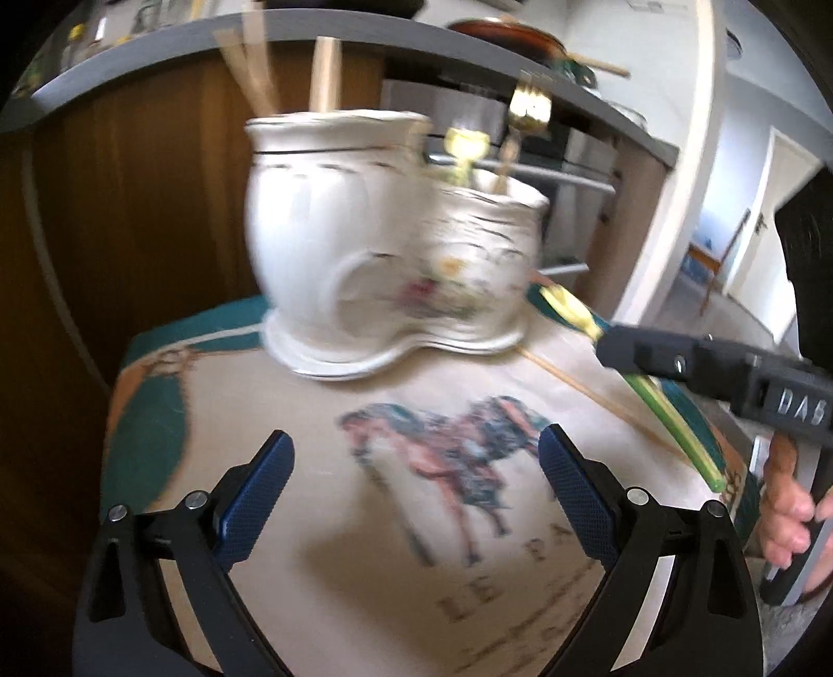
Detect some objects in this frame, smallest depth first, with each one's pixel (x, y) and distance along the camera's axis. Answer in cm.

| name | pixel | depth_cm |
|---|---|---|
| white ceramic utensil holder | [363, 258] | 13.6 |
| gold fork | [530, 110] | 18.5 |
| green yellow plastic utensil | [467, 147] | 19.2 |
| wooden stick | [623, 414] | 19.7 |
| silver oven | [572, 167] | 53.6 |

